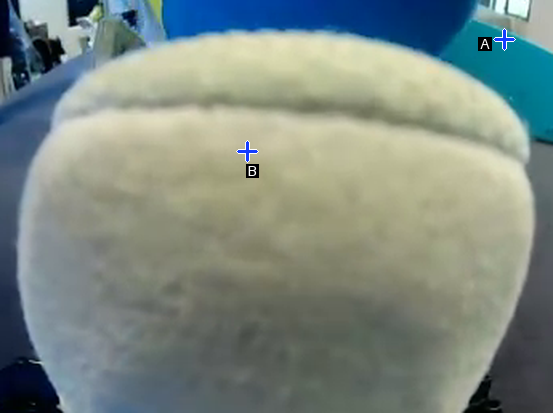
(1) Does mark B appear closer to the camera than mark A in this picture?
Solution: yes
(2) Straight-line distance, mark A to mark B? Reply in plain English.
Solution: Around 455 mm.
